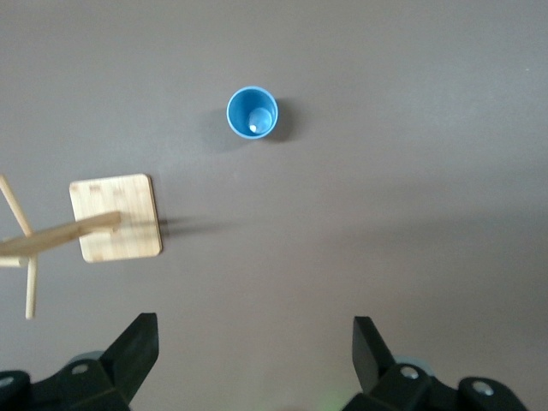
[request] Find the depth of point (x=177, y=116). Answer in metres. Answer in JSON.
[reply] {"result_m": 0.620}
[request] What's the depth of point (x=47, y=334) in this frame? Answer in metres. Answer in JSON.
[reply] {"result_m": 0.700}
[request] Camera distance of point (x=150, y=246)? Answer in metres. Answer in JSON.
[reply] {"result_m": 0.650}
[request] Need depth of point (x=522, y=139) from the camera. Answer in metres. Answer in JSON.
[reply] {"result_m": 0.599}
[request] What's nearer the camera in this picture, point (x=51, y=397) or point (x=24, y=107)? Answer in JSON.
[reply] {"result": "point (x=51, y=397)"}
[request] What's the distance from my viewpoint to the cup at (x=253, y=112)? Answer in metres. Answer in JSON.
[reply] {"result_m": 0.612}
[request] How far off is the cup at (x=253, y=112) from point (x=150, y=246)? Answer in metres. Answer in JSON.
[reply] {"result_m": 0.326}
